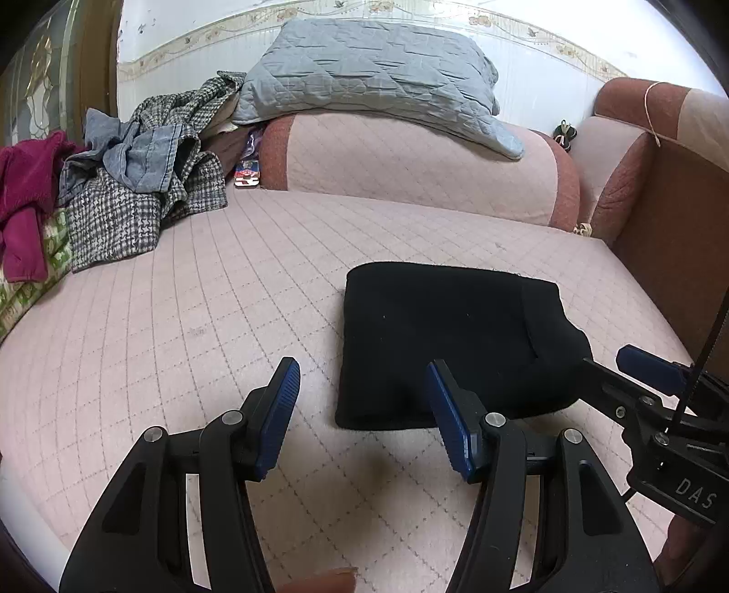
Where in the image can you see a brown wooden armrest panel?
(674, 246)

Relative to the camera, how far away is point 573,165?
19.62 inches

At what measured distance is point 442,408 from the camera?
0.091 metres

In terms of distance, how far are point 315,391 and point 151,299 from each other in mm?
227

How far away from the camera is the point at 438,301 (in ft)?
0.690

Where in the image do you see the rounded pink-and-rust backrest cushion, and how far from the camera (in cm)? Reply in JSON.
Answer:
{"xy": [419, 168], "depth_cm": 52.3}

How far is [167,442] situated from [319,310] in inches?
8.26

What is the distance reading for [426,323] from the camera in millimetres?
196

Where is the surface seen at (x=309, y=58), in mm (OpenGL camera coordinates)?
(-115, 531, -446)

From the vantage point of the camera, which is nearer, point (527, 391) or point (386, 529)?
point (386, 529)

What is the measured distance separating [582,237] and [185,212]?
2.804 feet

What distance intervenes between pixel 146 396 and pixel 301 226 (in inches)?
12.48

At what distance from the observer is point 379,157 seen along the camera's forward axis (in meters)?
0.526

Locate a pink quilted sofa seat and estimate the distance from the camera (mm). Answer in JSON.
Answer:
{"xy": [218, 292], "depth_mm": 277}

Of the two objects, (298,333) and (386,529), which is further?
(298,333)

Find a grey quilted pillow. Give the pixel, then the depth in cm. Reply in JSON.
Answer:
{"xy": [374, 77], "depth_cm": 43.6}

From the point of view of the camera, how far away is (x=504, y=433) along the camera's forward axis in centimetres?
6.7

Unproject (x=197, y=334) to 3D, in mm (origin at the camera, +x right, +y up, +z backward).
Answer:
(-154, -34, -228)

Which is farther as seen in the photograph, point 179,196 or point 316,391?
point 179,196

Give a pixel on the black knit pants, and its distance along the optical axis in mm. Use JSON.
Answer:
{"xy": [447, 337], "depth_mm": 186}

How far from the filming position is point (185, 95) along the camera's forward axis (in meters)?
0.445

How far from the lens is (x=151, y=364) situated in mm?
192
